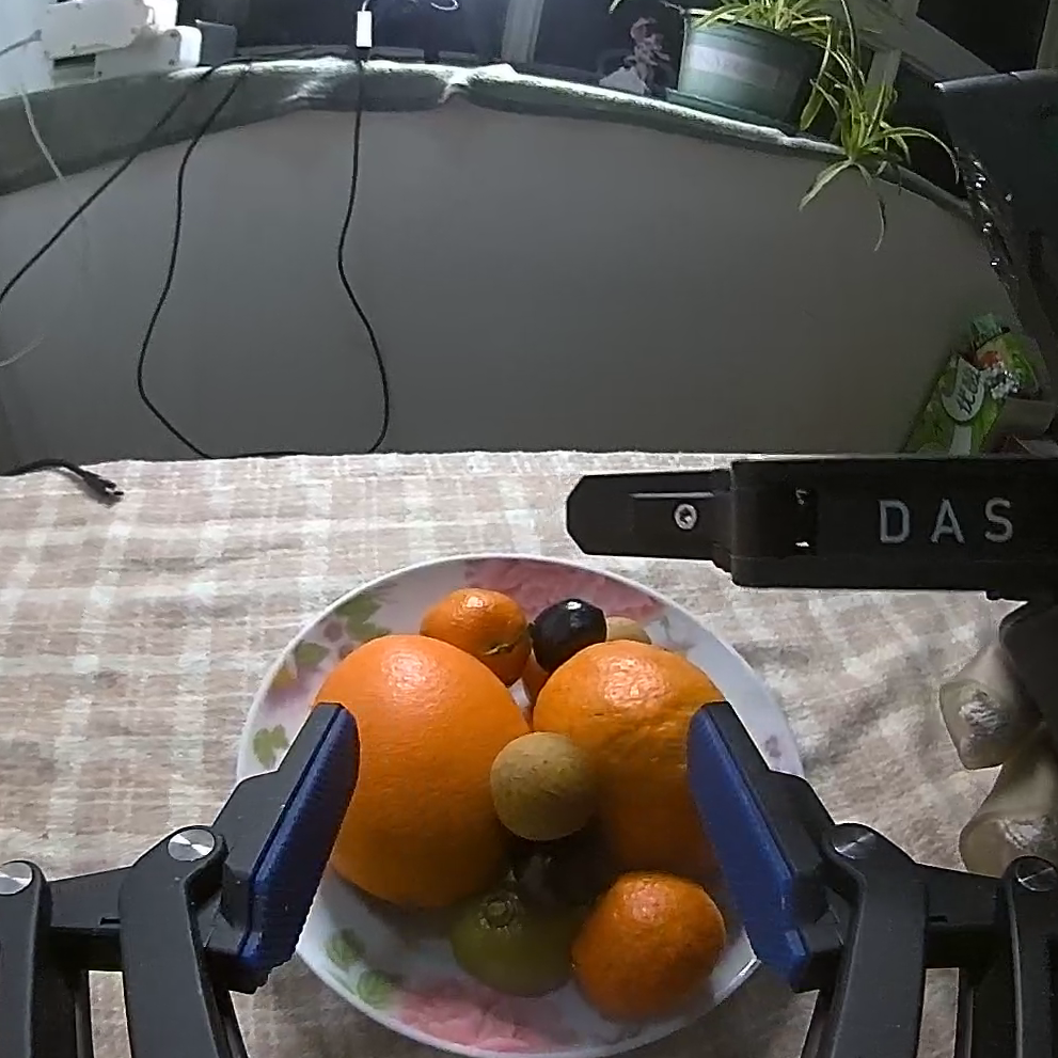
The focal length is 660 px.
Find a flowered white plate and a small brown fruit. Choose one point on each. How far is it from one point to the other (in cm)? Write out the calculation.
Flowered white plate: pixel (384, 959), depth ≈ 14.6 cm
Small brown fruit: pixel (538, 780), depth ≈ 13.6 cm
Offset across the image ≈ 7.0 cm
Depth offset = 14.6 - 13.6 = 1.0 cm
Total distance = sqrt(offset across the image^2 + depth offset^2) = sqrt(7.0^2 + 1.0^2) = 7.1 cm
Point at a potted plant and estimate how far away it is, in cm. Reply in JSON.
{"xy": [752, 58], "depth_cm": 48.5}
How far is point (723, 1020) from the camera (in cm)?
15.7
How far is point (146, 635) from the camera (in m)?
0.232
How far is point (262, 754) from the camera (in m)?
0.177
